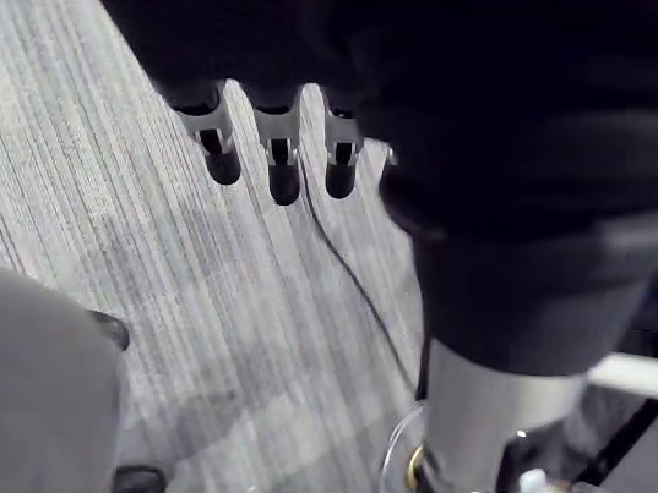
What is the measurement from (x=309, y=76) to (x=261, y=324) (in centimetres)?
55.4

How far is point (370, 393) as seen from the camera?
0.71 metres

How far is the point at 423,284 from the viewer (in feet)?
0.34

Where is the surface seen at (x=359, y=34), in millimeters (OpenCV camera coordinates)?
(6, -40, 71)

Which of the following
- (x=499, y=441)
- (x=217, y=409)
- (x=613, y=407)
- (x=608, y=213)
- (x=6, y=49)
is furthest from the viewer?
(x=613, y=407)

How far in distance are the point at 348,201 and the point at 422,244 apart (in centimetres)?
60.2

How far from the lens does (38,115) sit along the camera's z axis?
46.5 cm

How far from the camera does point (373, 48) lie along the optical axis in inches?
2.79

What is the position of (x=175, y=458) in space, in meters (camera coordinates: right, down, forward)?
(-0.225, 0.311, 0.546)

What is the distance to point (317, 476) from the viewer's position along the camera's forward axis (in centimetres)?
65.7

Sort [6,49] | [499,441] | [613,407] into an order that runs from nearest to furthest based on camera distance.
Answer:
[499,441], [6,49], [613,407]

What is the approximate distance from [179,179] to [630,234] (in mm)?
557

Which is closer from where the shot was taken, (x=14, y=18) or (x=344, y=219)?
(x=14, y=18)

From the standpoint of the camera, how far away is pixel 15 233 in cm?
45.2

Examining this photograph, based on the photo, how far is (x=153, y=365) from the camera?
52.8cm

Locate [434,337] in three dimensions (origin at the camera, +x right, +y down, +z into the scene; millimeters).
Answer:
(32, 28, 114)

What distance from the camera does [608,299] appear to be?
0.259 feet

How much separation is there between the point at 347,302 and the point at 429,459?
0.53 m

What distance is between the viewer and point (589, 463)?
3.159ft

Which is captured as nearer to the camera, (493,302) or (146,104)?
(493,302)

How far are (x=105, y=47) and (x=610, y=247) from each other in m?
0.62

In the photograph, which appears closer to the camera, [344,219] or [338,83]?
[338,83]

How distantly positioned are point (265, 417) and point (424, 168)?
620mm
